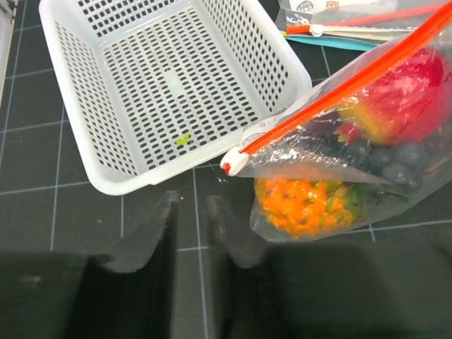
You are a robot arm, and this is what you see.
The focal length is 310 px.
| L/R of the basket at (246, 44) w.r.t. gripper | right |
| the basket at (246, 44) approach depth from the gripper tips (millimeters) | 314 |
